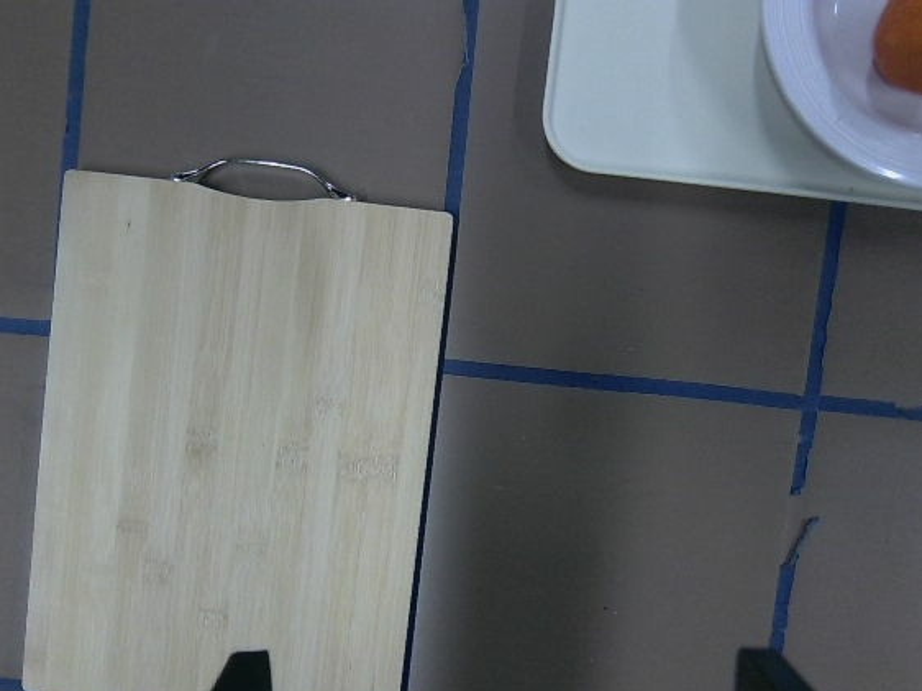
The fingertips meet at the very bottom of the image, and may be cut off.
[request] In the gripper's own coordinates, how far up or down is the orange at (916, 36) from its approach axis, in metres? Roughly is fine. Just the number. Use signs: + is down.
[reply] -0.23
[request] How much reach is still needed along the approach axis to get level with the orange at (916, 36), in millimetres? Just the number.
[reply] 286
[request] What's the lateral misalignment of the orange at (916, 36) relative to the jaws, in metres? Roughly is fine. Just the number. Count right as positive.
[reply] +0.26
